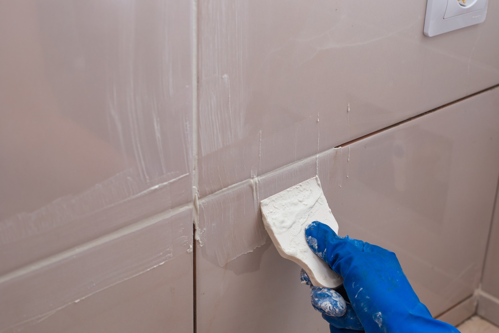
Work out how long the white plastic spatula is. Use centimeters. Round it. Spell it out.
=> ten centimetres
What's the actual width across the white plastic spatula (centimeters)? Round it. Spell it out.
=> six centimetres
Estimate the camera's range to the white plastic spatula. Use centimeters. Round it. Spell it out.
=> sixty-three centimetres
